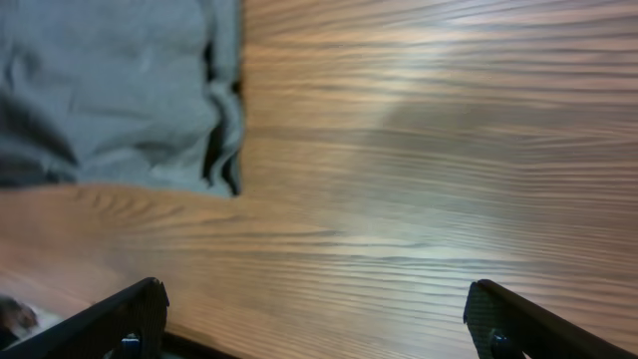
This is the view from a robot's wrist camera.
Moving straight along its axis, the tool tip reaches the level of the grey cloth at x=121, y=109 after 27.1 centimeters.
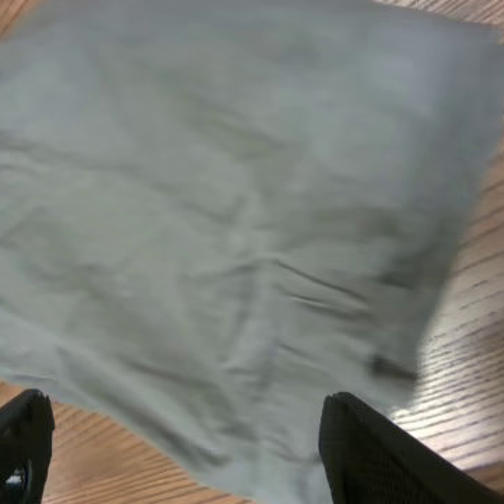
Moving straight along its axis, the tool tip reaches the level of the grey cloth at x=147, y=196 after 20.9 centimeters.
